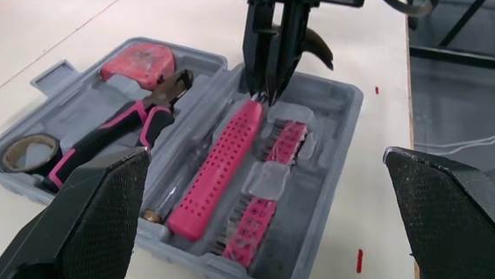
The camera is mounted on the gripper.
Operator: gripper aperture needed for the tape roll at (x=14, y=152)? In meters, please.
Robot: 0.042 meters
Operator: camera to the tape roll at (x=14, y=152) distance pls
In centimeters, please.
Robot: 25.6 centimeters
